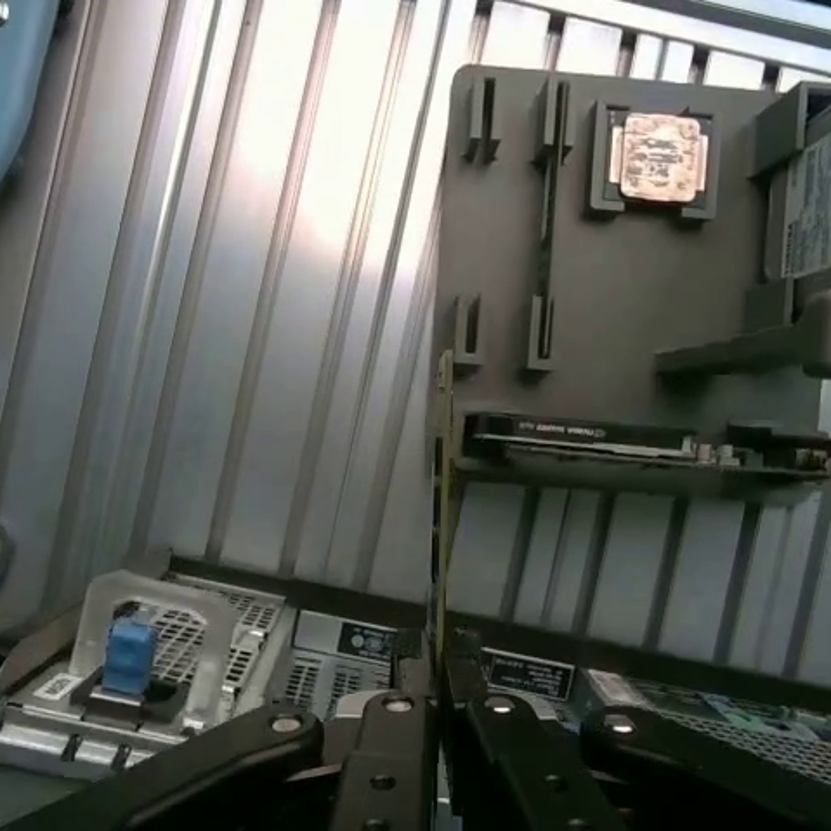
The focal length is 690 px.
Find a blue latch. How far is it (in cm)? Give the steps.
Pixel: (132, 641)
Edge pixels: (123, 692), (135, 622)
Apparent size = sqrt((135 - 123)**2 + (692 - 622)**2) = 71 px
Actual size ~ 2.1 cm
Distance from the camera = focal length * actual size / apparent size = 690 * 2.1 / 71 = 20.4 cm
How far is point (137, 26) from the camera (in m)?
0.36
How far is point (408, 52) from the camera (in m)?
0.36
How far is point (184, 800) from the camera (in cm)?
8.0
